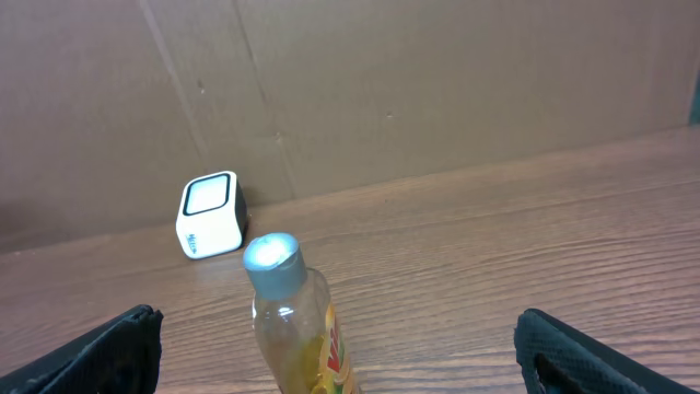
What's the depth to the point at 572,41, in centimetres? Approximately 52.2 centimetres
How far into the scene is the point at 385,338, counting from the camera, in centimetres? Approximately 32.4 centimetres
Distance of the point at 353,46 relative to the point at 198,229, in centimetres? Approximately 36.0 centimetres
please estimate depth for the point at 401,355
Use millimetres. Approximately 303 millimetres
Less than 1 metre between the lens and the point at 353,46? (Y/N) Y
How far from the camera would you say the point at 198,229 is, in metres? Approximately 0.515 metres
